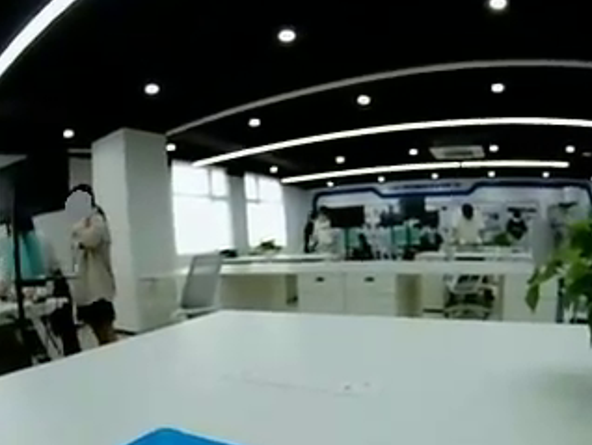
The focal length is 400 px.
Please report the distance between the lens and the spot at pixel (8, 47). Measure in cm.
About 185.3 centimeters.

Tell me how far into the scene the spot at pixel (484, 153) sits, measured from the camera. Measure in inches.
Approximately 205.8 inches.

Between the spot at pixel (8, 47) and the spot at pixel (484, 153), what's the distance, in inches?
Somewhere around 221.4 inches.

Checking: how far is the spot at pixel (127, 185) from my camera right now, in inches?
Somewhere near 155.6 inches.

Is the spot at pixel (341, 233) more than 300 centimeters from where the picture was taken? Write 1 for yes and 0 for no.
1

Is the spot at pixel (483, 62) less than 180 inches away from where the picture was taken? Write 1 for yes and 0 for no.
1

